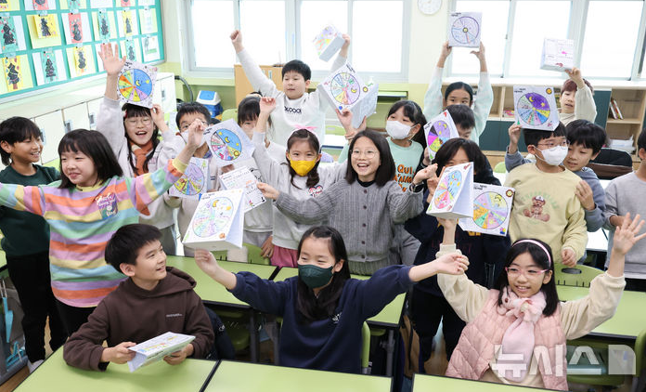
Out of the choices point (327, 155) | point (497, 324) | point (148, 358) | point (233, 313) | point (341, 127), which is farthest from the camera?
point (341, 127)

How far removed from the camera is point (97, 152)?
2098mm

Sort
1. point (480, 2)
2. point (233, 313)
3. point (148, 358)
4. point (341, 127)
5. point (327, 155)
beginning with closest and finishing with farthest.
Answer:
point (148, 358)
point (233, 313)
point (327, 155)
point (341, 127)
point (480, 2)

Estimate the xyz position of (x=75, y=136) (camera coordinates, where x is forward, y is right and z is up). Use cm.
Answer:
(207, -98, 24)

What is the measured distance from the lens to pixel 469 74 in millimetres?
7133

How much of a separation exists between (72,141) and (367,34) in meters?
5.80

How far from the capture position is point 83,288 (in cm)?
215

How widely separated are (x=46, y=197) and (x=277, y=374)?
1192mm

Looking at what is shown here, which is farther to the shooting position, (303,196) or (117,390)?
(303,196)

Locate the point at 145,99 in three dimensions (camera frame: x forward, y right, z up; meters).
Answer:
(2.75, -0.93, 0.50)

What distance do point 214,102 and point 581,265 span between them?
5.82 m

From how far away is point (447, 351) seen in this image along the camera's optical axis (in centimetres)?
267

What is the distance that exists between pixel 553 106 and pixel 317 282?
162 cm

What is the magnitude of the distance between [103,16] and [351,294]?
5295 millimetres

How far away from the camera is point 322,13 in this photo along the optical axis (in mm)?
7286

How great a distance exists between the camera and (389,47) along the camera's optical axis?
727 centimetres

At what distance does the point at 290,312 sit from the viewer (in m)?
1.90

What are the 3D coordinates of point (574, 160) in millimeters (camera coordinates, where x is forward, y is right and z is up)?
(2774, 1323, 188)

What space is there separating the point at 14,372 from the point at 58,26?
3640mm

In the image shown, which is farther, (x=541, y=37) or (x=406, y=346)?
(x=541, y=37)

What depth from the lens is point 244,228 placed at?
298 cm

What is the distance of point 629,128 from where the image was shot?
6.79 metres

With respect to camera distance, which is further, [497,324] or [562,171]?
[562,171]
